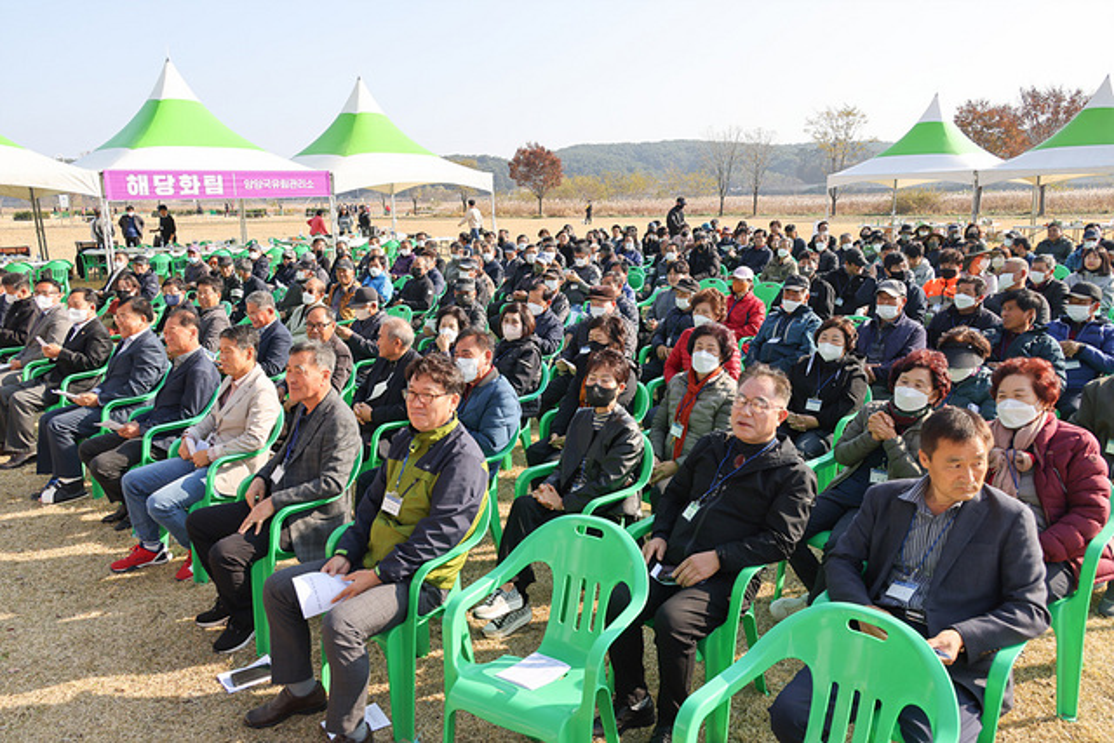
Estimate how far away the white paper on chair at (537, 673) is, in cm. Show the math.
Opposite edges: (496, 674), (570, 668)
Physical size across the line of sight ≈ 25.9 cm
Size in pixels = √((570 - 496)² + (674 - 668)²) = 74 px
Focal length ≈ 760 px
Depth = focal length · physical size / size in pixels = 760 · 25.9 / 74 = 266.0 cm
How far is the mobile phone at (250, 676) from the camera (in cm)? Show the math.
Opposite edges: (230, 682), (270, 672)
Physical size across the line of sight ≈ 18.4 cm
Size in pixels = √((270 - 230)² + (682 - 672)²) = 41 px
Depth = focal length · physical size / size in pixels = 760 · 18.4 / 41 = 341.1 cm
